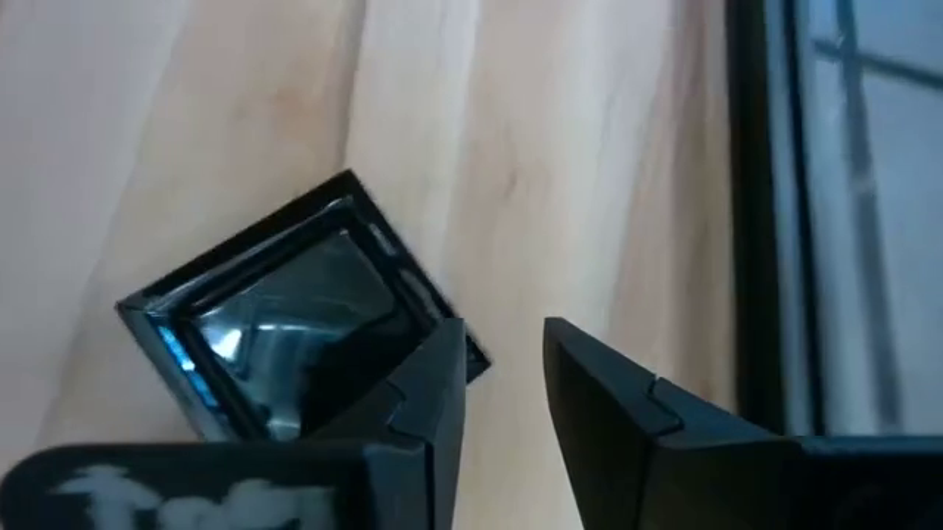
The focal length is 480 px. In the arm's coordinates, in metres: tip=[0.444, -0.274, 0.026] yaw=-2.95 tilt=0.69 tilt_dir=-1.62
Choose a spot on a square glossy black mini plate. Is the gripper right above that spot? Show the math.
Square glossy black mini plate: pixel (276, 326)
Where the gripper would land: (487, 359)
Gap right in the image ≈ -0.056 m
Gap up in the image ≈ 0.006 m
Image right, in the arm's axes = (cos(yaw), sin(yaw)) = (cos(-2.95), sin(-2.95)) = (-0.982, -0.190)
Image up, in the arm's axes = (-sin(yaw), cos(yaw)) = (0.190, -0.982)
Move = gap right × image right + gap up × image up = -0.056 × (-0.982, -0.190) + 0.006 × (0.190, -0.982) = (0.056, 0.005) m
Goal = tip + move = (0.444, -0.274) + (0.056, 0.005) = (0.500, -0.269) m
Distance to move = √(0.056² + 0.005²) = 0.056 m
Lined up (within 0.02 m)? 0.056 ≥ 0.02, so no
